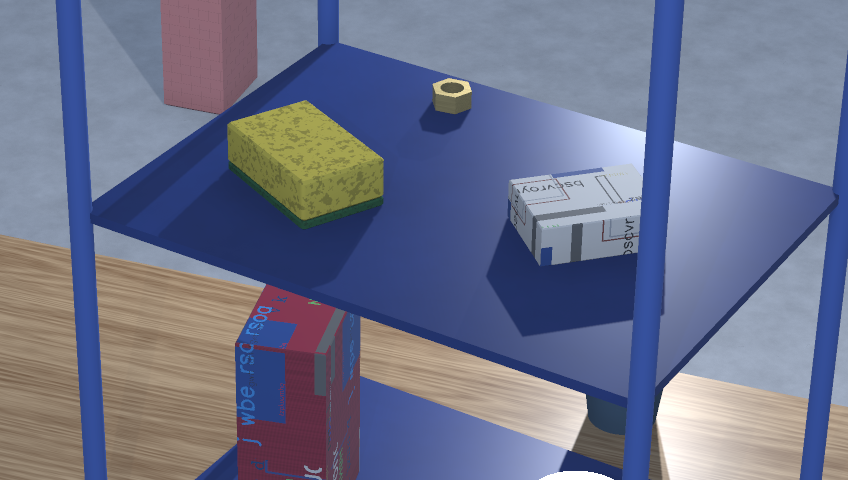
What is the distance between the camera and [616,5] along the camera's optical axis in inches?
187.55

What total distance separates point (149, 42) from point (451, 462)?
8.953 feet

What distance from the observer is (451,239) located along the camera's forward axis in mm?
1690

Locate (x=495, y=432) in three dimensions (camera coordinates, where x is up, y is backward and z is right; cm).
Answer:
(-14.8, -200.5, 5.5)

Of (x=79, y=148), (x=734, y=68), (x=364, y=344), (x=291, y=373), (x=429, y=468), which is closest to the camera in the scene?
(x=79, y=148)

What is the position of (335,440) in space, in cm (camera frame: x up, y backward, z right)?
(-14.2, -185.7, -6.3)

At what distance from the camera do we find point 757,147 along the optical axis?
431.1 cm

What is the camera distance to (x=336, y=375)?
6.011ft

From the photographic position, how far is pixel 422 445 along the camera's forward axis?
198.9 cm

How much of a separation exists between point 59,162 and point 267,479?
2.439 meters

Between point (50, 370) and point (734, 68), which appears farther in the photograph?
point (734, 68)

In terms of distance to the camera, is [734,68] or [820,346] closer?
[820,346]

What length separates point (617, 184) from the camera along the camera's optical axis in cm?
169.8

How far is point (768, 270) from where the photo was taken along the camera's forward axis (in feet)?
5.465

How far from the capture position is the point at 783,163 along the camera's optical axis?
13.997ft

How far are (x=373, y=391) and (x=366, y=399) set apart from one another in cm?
1.2

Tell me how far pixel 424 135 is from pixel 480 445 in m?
0.295
